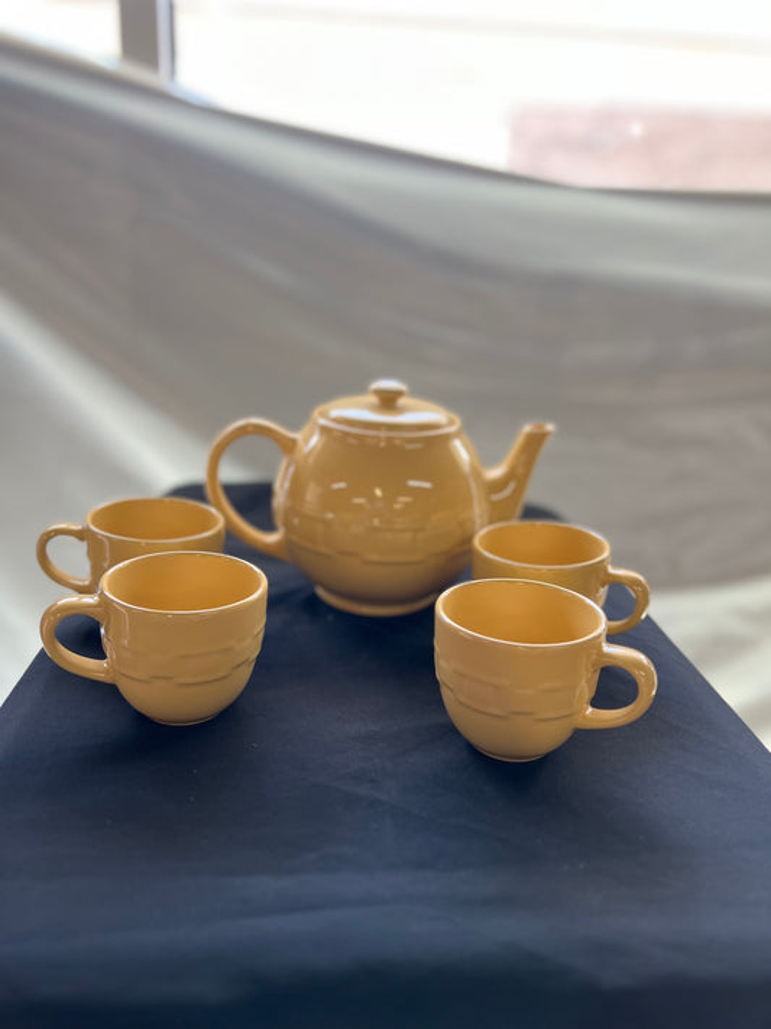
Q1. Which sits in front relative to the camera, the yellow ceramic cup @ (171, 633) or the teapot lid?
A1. yellow ceramic cup

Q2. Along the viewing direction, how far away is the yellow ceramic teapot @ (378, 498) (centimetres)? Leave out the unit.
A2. 100.2

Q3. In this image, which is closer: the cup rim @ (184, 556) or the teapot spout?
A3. cup rim

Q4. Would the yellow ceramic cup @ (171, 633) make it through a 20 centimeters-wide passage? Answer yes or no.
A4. Yes.

